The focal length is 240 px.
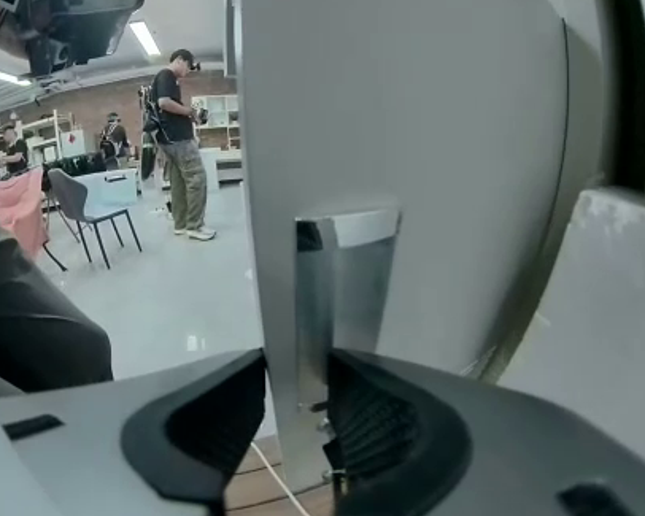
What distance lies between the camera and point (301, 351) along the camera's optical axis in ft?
0.349

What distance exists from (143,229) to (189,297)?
1.460 meters

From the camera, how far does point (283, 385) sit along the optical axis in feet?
0.361

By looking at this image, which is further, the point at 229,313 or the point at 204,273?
the point at 204,273

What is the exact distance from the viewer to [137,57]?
8.551 ft

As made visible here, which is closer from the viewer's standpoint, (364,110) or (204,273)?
(364,110)

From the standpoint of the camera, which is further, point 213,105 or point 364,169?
point 213,105

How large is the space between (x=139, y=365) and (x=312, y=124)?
125.3 cm

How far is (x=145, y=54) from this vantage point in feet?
8.438

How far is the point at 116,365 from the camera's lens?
83.4 cm

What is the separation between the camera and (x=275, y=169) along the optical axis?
7.6 cm

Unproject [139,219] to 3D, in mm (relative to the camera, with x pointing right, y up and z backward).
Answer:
(-2185, 422, -2363)

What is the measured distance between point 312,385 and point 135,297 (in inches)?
63.34

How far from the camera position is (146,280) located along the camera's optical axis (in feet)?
4.589

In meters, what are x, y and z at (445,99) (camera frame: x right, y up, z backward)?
(0.060, 0.073, -0.094)

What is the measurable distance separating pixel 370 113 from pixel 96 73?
19.677 ft

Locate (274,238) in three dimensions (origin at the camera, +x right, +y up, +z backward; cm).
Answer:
(-1.7, 0.7, -8.5)

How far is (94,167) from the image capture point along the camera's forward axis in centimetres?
200.2

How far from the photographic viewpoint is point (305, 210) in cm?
8.6

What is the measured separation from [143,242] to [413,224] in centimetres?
243.7

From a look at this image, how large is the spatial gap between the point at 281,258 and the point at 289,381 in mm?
64

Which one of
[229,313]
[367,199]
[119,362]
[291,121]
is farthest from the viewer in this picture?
[229,313]

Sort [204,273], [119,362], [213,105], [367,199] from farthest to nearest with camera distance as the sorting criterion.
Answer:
[213,105] > [204,273] > [119,362] > [367,199]
